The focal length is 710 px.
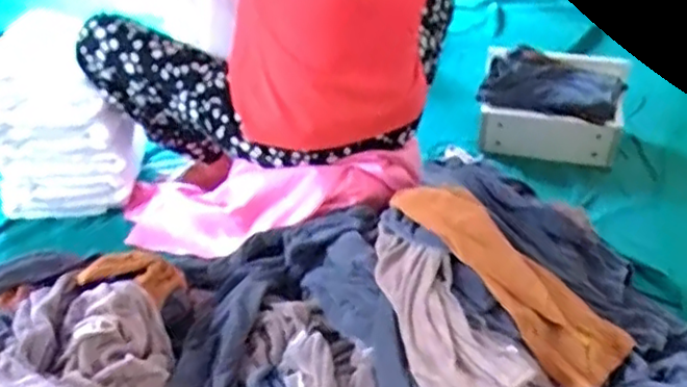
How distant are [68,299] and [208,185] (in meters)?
0.470

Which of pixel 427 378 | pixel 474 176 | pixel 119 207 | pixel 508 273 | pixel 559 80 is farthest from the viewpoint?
pixel 559 80

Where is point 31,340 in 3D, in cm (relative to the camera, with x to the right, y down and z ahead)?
(-40.7, 19.2, 92.5)

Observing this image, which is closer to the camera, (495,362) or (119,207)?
(495,362)

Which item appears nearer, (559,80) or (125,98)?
(125,98)

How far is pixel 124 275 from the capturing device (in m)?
1.063

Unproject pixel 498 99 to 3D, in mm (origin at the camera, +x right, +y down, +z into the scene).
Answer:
(385, -234, 1761)

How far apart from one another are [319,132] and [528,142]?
2.435 feet

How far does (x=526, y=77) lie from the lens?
5.807ft

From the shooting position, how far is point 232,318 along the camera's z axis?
1046 millimetres

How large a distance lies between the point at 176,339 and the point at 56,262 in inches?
10.26

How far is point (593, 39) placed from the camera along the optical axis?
8.887ft

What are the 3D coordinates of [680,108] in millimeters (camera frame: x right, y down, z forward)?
(975, -246, 2048)

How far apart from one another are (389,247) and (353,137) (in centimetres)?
26.1

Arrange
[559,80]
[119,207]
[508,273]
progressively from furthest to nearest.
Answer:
[559,80], [119,207], [508,273]

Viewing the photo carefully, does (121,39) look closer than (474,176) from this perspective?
No

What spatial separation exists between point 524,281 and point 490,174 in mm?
244

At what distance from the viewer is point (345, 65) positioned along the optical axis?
1.172m

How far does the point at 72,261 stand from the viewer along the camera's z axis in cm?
114.5

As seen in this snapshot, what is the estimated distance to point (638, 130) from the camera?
1.933 meters

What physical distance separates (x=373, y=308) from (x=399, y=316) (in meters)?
0.056

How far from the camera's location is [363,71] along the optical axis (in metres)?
1.197

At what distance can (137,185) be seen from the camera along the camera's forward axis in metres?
1.488
